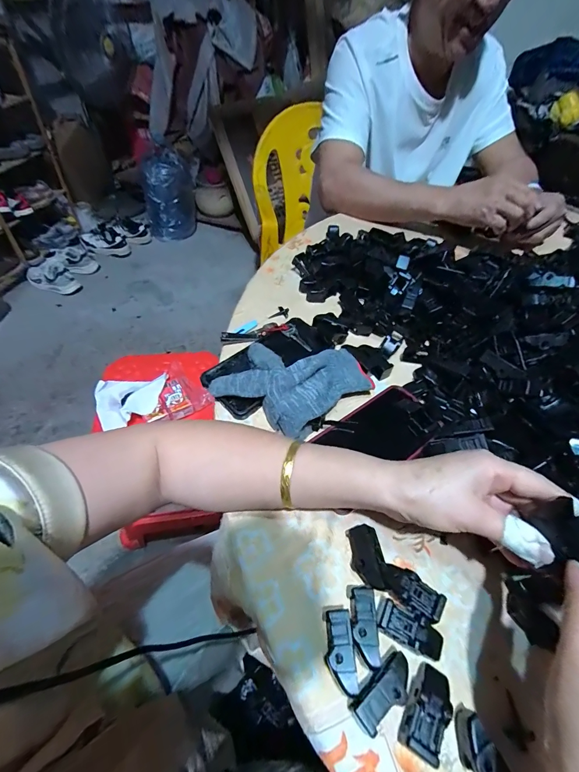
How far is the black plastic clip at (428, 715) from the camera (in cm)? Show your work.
Edge pixels: (439, 671), (416, 755)
Real size ≈ 5.9 cm
Size in pixels = √((439 − 416)² + (755 − 671)²) = 87 px
Focal length ≈ 340 px
Depth = focal length × real size ÷ size in pixels = 340 × 5.9 ÷ 87 = 23.1 cm
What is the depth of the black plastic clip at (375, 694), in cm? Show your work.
Edge pixels: (407, 662), (358, 724)
Real size ≈ 5.3 cm
Size in pixels = √((407 − 358)² + (724 − 662)²) = 79 px
Depth = focal length × real size ÷ size in pixels = 340 × 5.3 ÷ 79 = 22.8 cm
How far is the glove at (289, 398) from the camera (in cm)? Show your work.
Edge pixels: (207, 387), (372, 387)
Real size ≈ 18.6 cm
Size in pixels = 372 − 207 = 165 px
Depth = focal length × real size ÷ size in pixels = 340 × 18.6 ÷ 165 = 38.3 cm
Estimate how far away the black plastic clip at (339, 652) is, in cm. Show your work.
Edge pixels: (339, 607), (349, 698)
Real size ≈ 6.6 cm
Size in pixels = √((349 − 339)² + (698 − 607)²) = 92 px
Depth = focal length × real size ÷ size in pixels = 340 × 6.6 ÷ 92 = 24.4 cm
